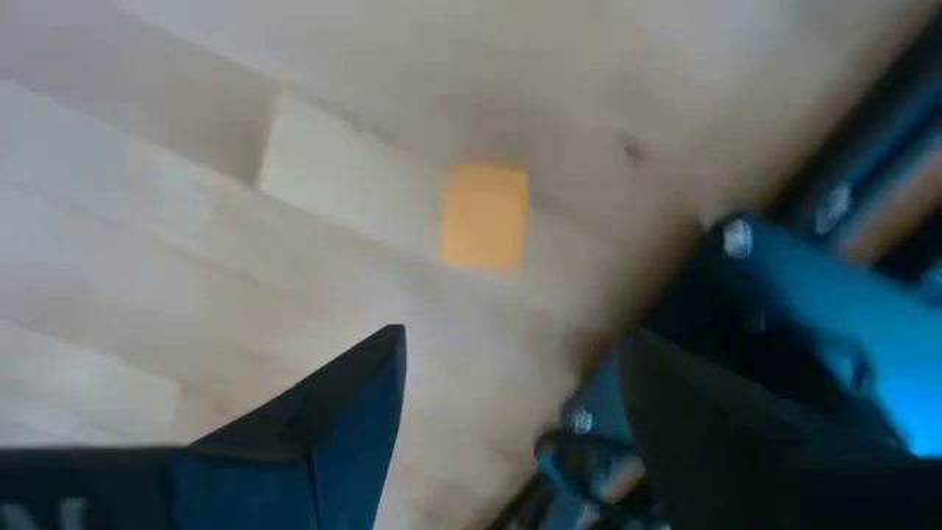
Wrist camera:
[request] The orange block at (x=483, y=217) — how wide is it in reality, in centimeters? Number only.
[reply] 3.0
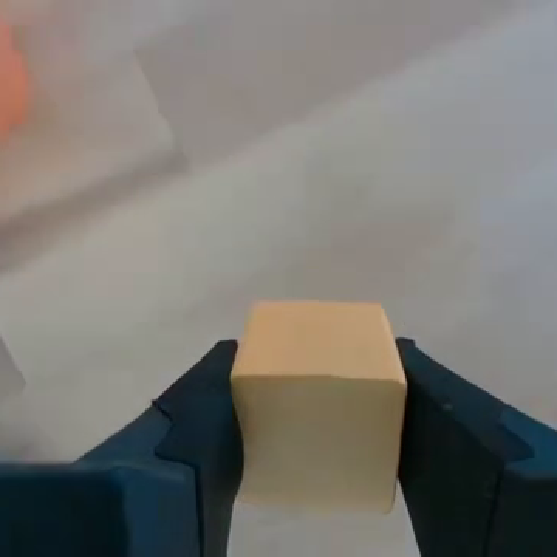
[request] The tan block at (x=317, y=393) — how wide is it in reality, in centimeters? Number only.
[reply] 2.8
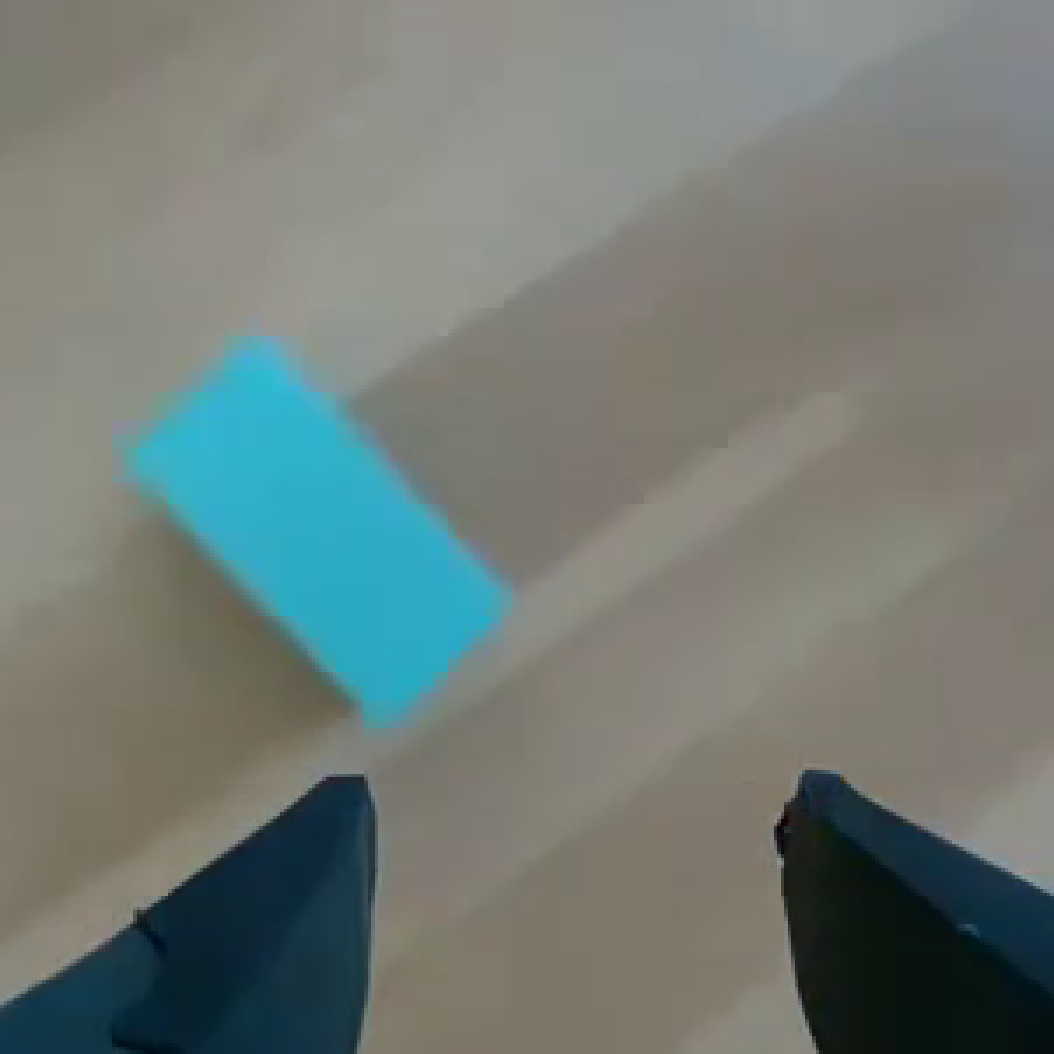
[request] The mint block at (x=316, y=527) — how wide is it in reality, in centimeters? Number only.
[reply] 3.2
